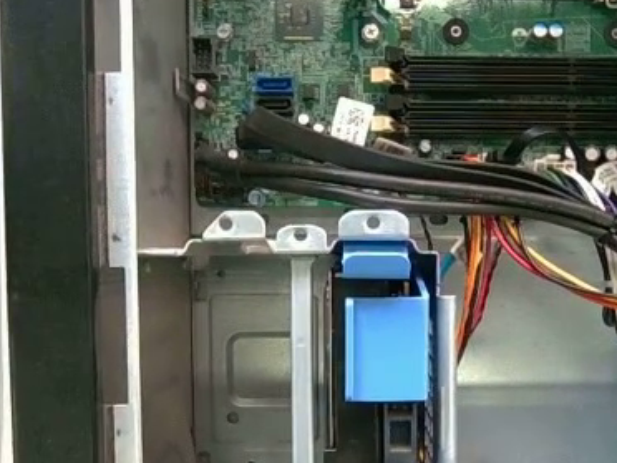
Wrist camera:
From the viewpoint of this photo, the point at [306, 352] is 16.6 cm away.
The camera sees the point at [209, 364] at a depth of 31.7 cm.
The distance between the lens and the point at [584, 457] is 31.0 cm.
